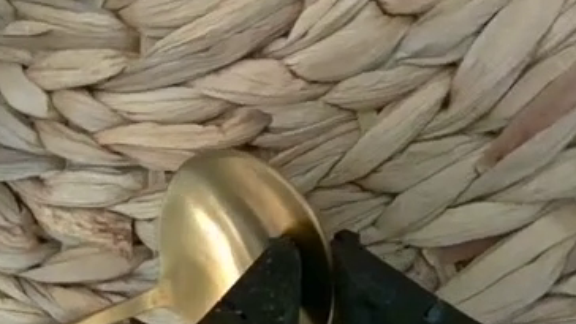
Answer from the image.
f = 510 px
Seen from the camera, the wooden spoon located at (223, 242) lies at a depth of 11.1 centimeters.
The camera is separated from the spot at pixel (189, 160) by 11.9 centimeters.
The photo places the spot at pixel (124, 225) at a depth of 12.7 centimeters.
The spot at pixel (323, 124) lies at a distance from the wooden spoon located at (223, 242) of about 3.4 centimeters.
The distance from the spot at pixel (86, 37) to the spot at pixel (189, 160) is 4.0 centimeters.
